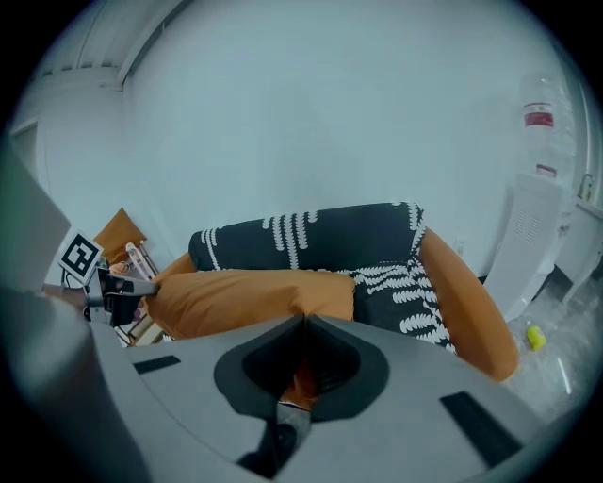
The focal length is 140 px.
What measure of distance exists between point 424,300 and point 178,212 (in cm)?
166.8

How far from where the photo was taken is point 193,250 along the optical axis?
992 mm

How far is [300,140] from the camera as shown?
1.836ft

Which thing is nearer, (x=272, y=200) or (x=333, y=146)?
(x=333, y=146)

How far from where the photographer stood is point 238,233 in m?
0.830

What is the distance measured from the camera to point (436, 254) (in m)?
0.425

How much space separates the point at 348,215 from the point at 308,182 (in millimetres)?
243

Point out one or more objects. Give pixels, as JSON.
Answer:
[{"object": "cushion", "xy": [250, 296]}]

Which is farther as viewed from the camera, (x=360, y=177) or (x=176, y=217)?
(x=176, y=217)

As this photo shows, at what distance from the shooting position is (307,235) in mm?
697

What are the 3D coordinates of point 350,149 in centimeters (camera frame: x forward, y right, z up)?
(53.6, 19.2, 39.7)

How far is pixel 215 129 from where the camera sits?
595 mm

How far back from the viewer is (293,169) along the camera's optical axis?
63.3cm

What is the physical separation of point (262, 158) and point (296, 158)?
17.6 cm

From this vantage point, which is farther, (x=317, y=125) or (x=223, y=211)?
(x=223, y=211)

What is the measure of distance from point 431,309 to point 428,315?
0.094 feet

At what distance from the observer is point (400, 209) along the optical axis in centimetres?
56.0

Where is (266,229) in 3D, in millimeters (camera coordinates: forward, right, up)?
(763, -213, 67)
